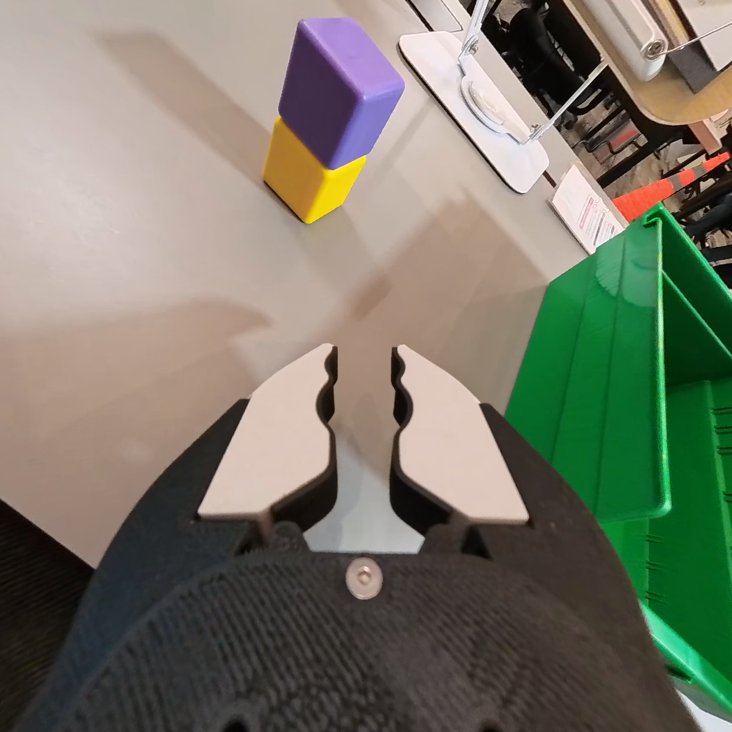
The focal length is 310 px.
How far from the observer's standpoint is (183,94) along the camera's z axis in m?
0.191

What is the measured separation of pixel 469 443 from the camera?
0.081 meters

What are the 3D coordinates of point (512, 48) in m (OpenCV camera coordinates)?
(0.752, -1.634, 1.579)

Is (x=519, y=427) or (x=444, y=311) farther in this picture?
(x=444, y=311)

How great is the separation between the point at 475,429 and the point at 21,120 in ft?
0.788

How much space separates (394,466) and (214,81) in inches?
10.81

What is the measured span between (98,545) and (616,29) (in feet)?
1.523

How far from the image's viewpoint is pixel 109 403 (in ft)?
0.416

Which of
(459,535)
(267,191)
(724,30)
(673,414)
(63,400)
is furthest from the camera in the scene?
(673,414)

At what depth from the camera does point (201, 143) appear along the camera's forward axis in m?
0.186

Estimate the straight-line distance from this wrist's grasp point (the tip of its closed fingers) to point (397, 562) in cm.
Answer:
10.2

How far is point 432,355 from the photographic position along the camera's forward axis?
222mm

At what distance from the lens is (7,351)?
0.384 feet

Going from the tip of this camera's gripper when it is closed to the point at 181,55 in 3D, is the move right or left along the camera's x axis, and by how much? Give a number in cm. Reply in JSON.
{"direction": "left", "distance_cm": 11.9}

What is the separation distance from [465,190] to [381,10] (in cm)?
24.5

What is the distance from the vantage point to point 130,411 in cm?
12.9

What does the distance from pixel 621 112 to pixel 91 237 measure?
440.3 centimetres

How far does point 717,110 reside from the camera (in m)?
0.252

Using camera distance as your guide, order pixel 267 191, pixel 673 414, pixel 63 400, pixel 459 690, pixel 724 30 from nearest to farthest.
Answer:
pixel 459 690 < pixel 63 400 < pixel 267 191 < pixel 724 30 < pixel 673 414

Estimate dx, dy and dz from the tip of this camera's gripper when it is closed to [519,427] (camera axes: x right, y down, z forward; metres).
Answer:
(0.105, 0.050, 0.065)

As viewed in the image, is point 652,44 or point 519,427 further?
point 652,44

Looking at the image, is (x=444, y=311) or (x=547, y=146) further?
(x=547, y=146)

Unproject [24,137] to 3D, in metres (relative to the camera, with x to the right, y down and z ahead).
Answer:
(-0.158, -0.106, 0.142)

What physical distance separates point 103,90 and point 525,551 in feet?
0.903

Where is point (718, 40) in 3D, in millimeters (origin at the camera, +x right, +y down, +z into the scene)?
(265, -245, 231)

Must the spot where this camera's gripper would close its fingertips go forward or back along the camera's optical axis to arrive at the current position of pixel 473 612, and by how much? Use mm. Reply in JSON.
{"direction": "back", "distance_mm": 99}

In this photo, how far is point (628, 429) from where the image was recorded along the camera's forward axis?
5.58 inches
